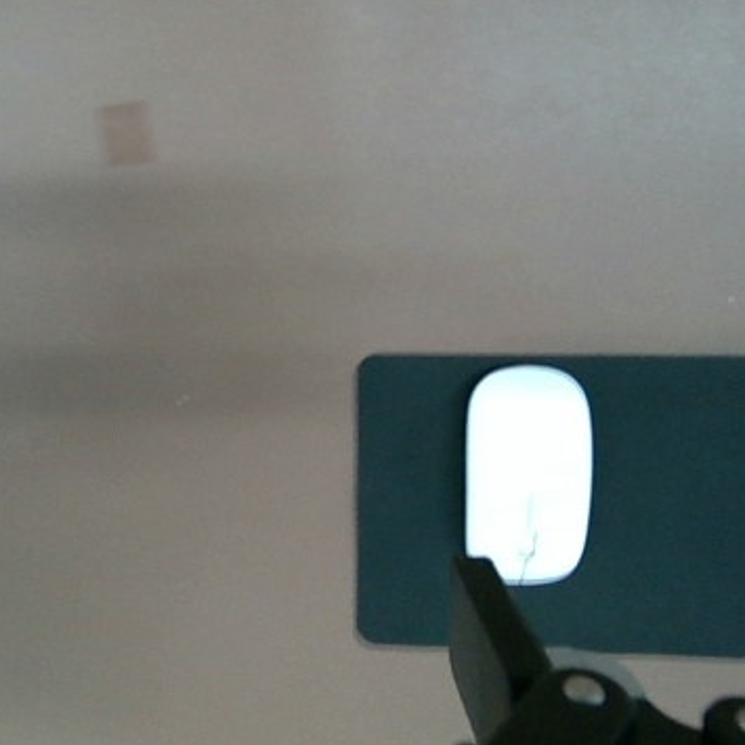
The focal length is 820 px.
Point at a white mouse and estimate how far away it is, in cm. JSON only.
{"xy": [531, 439], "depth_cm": 39.9}
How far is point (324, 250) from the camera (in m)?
0.400
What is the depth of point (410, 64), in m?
0.378
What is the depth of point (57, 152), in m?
0.402
